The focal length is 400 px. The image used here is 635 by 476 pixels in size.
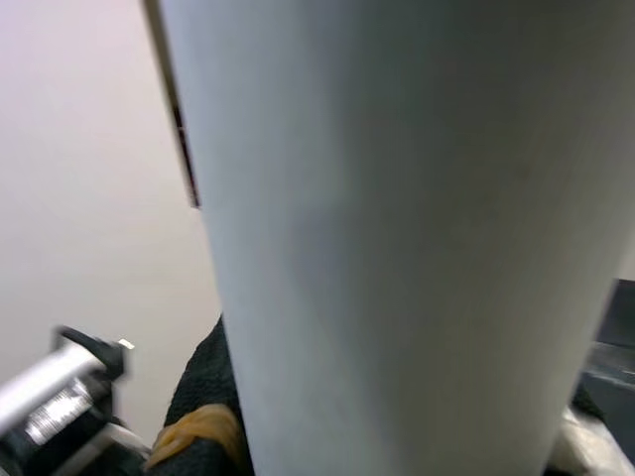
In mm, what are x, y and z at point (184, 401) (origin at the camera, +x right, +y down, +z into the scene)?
(-22, 27, 66)

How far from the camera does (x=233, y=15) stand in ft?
0.130

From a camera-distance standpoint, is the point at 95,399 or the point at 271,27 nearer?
the point at 271,27

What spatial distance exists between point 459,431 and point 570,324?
2.2 cm

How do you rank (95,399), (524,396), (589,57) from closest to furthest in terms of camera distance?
(589,57) → (524,396) → (95,399)

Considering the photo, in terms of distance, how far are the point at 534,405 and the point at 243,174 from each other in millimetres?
55

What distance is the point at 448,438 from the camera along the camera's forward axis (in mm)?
61

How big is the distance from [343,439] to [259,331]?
0.068 ft

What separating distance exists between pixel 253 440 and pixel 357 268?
3.7cm

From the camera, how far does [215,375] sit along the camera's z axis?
0.068 m

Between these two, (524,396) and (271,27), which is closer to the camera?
(271,27)

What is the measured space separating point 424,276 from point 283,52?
0.031 meters

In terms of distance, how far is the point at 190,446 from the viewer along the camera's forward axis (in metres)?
0.060

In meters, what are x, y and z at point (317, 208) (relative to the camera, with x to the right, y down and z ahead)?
(0.000, -0.003, 0.047)

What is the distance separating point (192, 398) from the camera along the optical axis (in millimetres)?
66

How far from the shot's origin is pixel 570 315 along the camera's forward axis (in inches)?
2.06

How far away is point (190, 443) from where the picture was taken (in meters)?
0.060

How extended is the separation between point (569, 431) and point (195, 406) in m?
0.059

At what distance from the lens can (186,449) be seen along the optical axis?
0.198 feet

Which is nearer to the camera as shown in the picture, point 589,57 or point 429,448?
point 589,57

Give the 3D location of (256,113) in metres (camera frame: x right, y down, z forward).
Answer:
(-0.006, -0.013, 0.042)

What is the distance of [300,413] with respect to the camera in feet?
0.204

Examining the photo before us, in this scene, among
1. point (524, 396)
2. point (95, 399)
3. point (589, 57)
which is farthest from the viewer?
point (95, 399)
